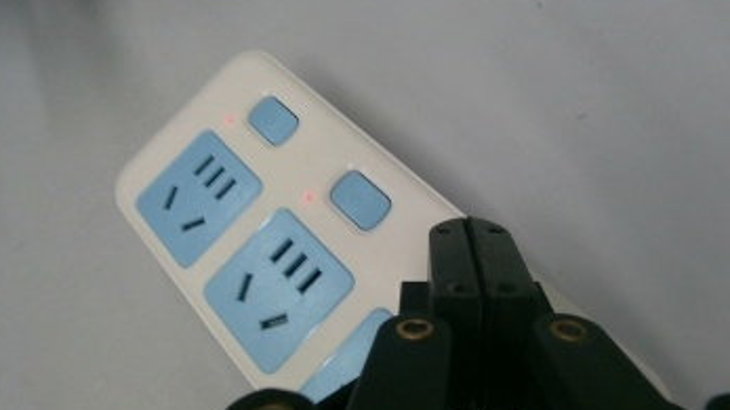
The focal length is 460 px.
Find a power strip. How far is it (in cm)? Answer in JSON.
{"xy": [278, 211], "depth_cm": 13.2}
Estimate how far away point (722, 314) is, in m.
0.123
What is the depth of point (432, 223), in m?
0.119
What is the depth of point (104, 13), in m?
0.227
